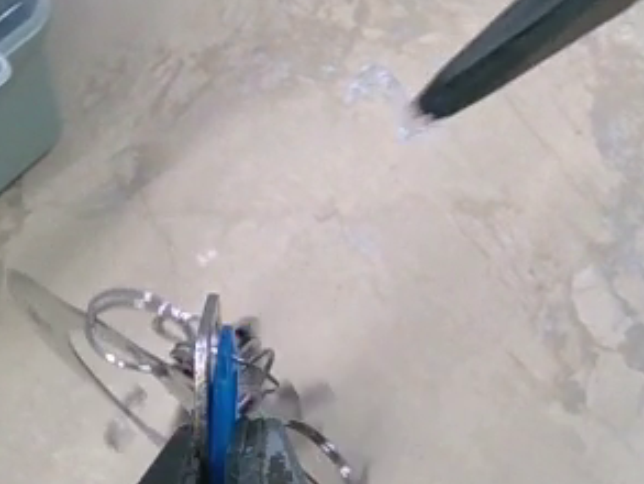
depth of the spot at (515, 240)
I need it in inches. A rough figure will do.
The distance between the lens and the spot at (515, 240) is 19 in.
The spot at (220, 53) is how far from the camera in inches? A rough figure will do.
Looking through the camera, the spot at (220, 53) is about 21 in away.
the depth at the spot at (220, 201) in inches? A rough figure will do.
In this image, the depth of the spot at (220, 201) is roughly 20 in.
Need to know if the spot at (361, 361) is further from the camera than the spot at (275, 36). Yes or no?
no
Depth reading at the spot at (425, 192) in inches? A rough figure will do.
The depth at the spot at (425, 192) is 20 in.
Give me the depth of the spot at (502, 278). I need it in inches. A rough figure will do.
The spot at (502, 278) appears at a camera distance of 19 in.
